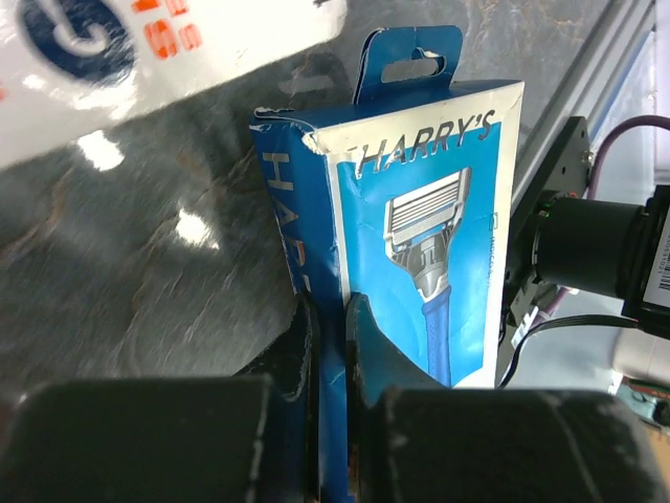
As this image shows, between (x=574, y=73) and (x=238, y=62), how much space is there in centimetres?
30.0

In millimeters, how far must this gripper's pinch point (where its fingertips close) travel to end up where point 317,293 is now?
18

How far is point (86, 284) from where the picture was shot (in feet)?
0.37

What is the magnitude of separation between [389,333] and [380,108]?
84mm

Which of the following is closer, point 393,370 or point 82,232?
point 393,370

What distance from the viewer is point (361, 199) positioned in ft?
0.42

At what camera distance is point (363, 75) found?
0.414ft

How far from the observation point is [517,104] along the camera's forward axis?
0.534 feet

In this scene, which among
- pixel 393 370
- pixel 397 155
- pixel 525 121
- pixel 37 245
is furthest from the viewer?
pixel 525 121

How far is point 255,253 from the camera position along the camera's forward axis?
5.84 inches

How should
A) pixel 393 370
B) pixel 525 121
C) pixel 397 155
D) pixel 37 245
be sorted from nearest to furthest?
pixel 393 370 < pixel 37 245 < pixel 397 155 < pixel 525 121

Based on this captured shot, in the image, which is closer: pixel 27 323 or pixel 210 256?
pixel 27 323

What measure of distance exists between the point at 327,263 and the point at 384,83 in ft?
0.21

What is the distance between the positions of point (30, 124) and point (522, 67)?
0.864 ft

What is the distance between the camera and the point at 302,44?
0.382 feet

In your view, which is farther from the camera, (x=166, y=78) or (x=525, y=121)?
(x=525, y=121)

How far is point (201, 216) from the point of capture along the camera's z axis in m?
0.13

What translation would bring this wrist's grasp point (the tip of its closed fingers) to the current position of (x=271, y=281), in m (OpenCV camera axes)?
(-0.025, -0.008, 0.006)

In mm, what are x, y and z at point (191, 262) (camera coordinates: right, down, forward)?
(-48, 3, 132)

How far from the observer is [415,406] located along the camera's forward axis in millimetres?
33

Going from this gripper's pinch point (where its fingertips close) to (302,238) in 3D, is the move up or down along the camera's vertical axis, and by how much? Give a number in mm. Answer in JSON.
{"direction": "up", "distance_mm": 23}

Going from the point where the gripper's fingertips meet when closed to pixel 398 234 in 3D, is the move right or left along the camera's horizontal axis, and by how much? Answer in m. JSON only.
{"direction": "right", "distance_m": 0.022}

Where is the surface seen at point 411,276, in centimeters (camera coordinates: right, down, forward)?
(2.8, 0.9, 16.1)

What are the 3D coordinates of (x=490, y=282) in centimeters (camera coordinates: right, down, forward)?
(7.2, 1.4, 19.7)

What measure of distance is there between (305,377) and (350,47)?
132mm

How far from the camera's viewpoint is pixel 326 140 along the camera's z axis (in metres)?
0.11

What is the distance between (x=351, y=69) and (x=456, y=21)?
0.08m
